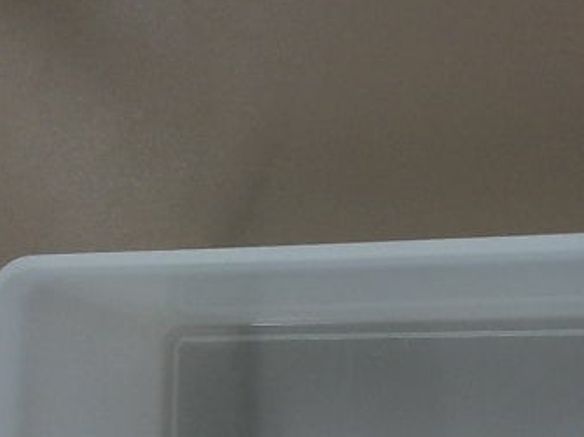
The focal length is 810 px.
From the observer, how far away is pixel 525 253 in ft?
0.713

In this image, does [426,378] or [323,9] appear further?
[323,9]

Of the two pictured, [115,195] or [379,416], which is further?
[115,195]

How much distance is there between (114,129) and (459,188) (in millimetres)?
159

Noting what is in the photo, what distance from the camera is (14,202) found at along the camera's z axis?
1.258ft

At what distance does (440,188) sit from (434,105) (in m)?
0.036

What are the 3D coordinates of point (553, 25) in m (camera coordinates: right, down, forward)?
(0.106, -0.078, 0.329)

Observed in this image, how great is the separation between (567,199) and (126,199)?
0.619 ft

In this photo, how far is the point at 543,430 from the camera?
0.292 metres

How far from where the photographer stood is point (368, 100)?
0.345m

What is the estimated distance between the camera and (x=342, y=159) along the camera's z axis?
34.2 centimetres

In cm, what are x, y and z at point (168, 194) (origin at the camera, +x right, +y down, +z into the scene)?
(-5.4, -1.0, 36.2)

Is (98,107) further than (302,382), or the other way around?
(98,107)

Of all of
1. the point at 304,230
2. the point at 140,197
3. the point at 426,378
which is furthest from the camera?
the point at 140,197

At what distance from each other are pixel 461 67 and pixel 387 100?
33mm

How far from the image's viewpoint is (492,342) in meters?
0.304

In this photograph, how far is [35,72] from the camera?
1.302ft

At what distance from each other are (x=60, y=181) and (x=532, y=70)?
213 mm

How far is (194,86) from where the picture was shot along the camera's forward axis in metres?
0.370

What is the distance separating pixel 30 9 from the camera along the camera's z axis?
0.405 metres

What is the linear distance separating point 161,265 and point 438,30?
6.55 inches

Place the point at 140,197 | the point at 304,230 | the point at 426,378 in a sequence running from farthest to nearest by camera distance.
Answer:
the point at 140,197 > the point at 304,230 > the point at 426,378

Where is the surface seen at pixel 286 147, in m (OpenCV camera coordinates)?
(-0.002, -0.030, 0.350)
